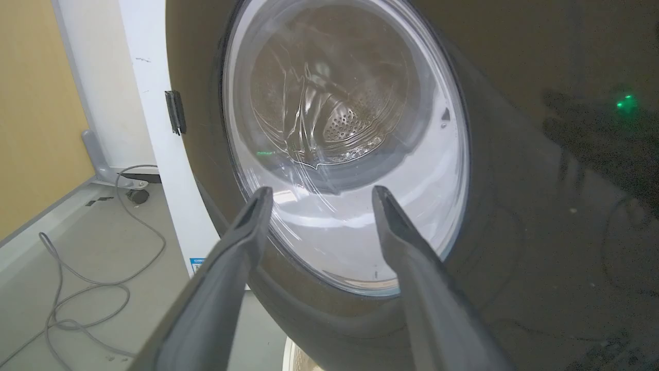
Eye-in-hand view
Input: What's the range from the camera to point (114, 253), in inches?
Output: 28.3 in
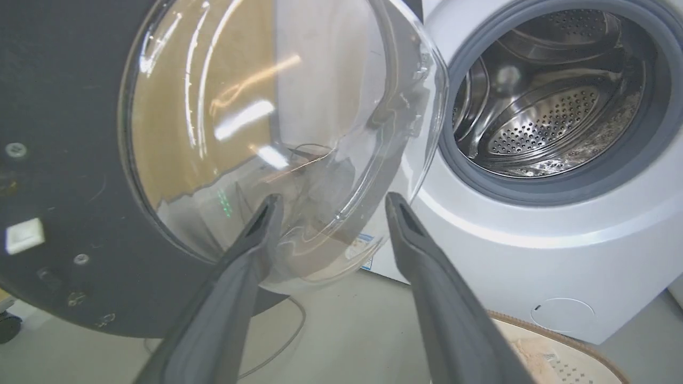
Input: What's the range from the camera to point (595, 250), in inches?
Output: 17.5 in
